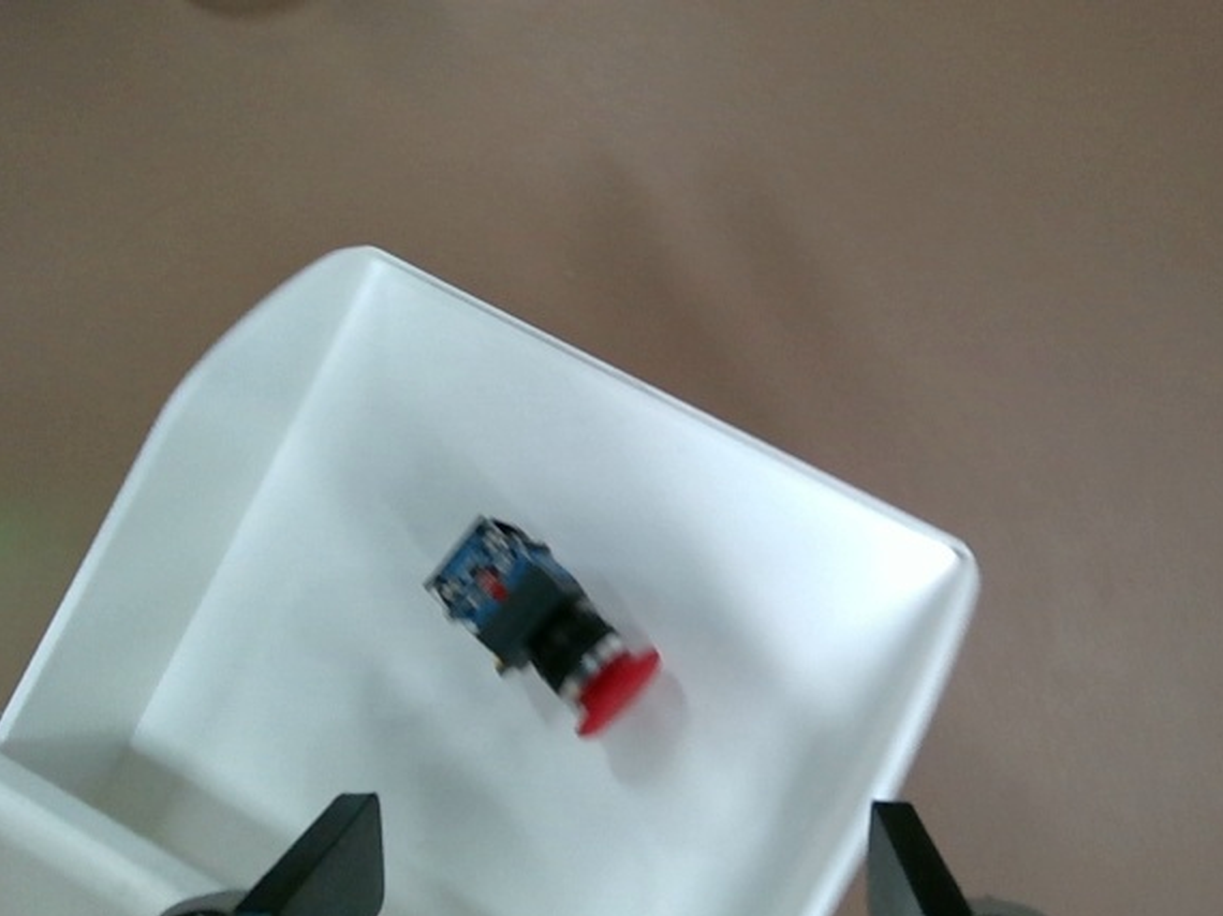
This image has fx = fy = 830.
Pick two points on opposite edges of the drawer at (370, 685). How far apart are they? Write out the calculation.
Physical size: about 27.4 cm
Edges: (92, 546), (831, 915)
Apparent size = sqrt((831 - 92)^2 + (915 - 546)^2) = 826 px
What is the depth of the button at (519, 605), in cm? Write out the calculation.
Physical size: about 8.2 cm
Edges: (457, 545), (625, 707)
Apparent size = sqrt((625 - 457)^2 + (707 - 545)^2) = 233 px
Depth = focal length * physical size / apparent size = 830 * 8.2 / 233 = 29.2 cm
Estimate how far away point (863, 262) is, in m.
0.431
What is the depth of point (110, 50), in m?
0.513
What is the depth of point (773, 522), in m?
0.295
